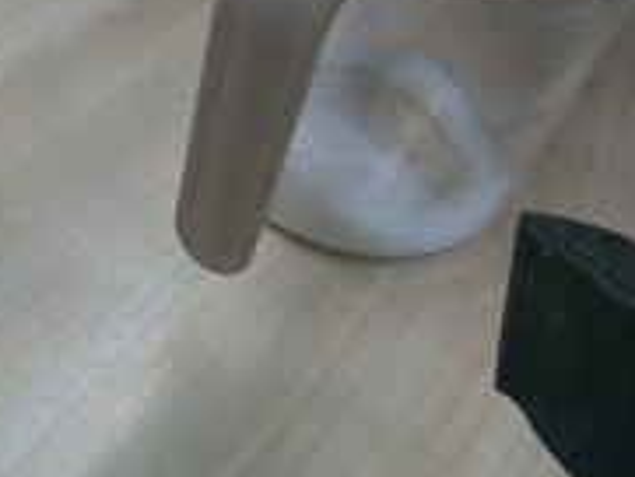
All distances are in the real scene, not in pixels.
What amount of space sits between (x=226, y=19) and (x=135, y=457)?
0.277 feet

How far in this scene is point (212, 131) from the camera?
0.408 feet

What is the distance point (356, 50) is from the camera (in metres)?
0.14

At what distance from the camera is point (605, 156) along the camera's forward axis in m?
0.23

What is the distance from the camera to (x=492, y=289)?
190mm

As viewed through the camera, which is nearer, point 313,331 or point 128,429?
point 128,429

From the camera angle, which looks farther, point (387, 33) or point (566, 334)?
point (387, 33)

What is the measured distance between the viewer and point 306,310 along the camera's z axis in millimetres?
175

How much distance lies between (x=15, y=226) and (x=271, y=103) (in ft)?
0.28

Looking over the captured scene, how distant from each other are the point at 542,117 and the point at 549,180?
0.05 m

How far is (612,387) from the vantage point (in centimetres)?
8.8

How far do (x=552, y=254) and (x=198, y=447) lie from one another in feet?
0.27

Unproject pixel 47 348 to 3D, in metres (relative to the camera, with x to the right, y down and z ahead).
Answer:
(-0.056, 0.023, 0.153)

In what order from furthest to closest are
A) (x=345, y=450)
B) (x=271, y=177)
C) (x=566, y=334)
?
(x=345, y=450), (x=271, y=177), (x=566, y=334)

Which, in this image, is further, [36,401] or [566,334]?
[36,401]

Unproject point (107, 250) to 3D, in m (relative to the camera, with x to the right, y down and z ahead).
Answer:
(-0.049, 0.003, 0.172)

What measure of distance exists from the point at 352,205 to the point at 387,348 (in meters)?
0.03

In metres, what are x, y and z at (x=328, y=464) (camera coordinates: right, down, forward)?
(0.001, 0.044, 0.153)

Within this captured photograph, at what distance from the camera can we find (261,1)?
0.355ft

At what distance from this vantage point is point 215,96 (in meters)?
0.12

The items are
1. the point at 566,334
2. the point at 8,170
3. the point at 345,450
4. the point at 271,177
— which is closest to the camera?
the point at 566,334

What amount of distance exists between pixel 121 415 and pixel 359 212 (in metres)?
0.07

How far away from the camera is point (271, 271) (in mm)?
179
